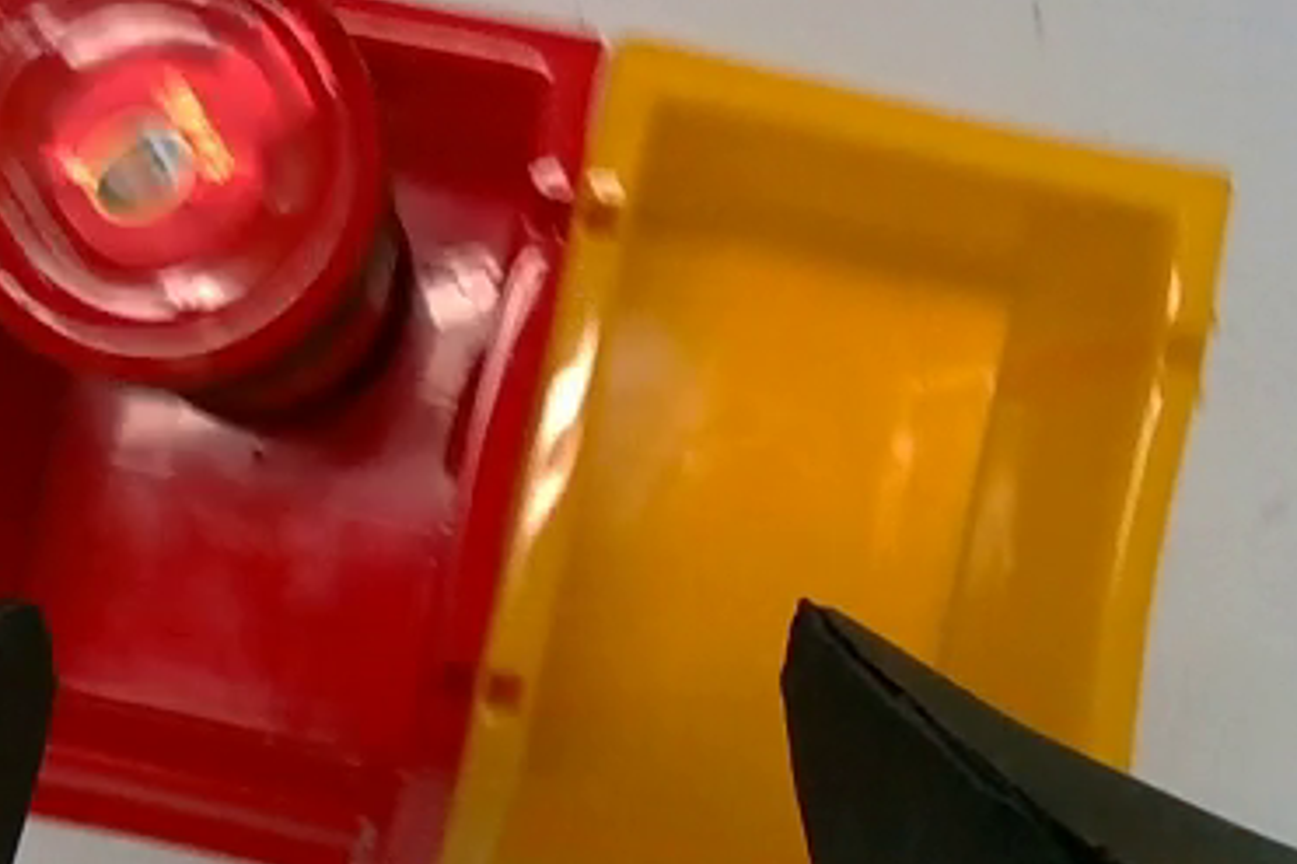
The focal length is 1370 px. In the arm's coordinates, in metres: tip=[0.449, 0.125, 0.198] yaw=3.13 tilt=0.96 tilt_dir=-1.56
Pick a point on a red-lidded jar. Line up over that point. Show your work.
Red-lidded jar: pixel (173, 211)
Where the gripper would land: (455, 615)
Error right in the image ≈ -0.038 m
Error up in the image ≈ 0.059 m
Image right, in the arm's axes = (cos(yaw), sin(yaw)) = (cos(3.13), sin(3.13)) = (-1.000, 0.012)
Image up, in the arm's axes = (-sin(yaw), cos(yaw)) = (-0.012, -1.000)
Move = error right * image right + error up * image up = -0.038 * (-1.000, 0.012) + 0.059 * (-0.012, -1.000) = (0.037, -0.059) m
New position = tip + move = (0.449, 0.125) + (0.037, -0.059) = (0.486, 0.066) m
Distance to move = sqrt(0.037^2 + (-0.059)^2) = 0.070 m
Lined up before moving (within 0.02 m)? 0.070 >= 0.02, so no
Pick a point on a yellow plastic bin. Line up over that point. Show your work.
Yellow plastic bin: pixel (879, 344)
Where the gripper would land: (455, 615)
Error right in the image ≈ 0.098 m
Error up in the image ≈ 0.063 m
Image right, in the arm's axes = (cos(yaw), sin(yaw)) = (cos(3.13), sin(3.13)) = (-1.000, 0.012)
Image up, in the arm's axes = (-sin(yaw), cos(yaw)) = (-0.012, -1.000)
Move = error right * image right + error up * image up = 0.098 * (-1.000, 0.012) + 0.063 * (-0.012, -1.000) = (-0.099, -0.062) m
New position = tip + move = (0.449, 0.125) + (-0.099, -0.062) = (0.350, 0.063) m
Distance to move = sqrt((-0.099)^2 + (-0.062)^2) = 0.117 m
Lined up before moving (within 0.02 m)? 0.117 >= 0.02, so no
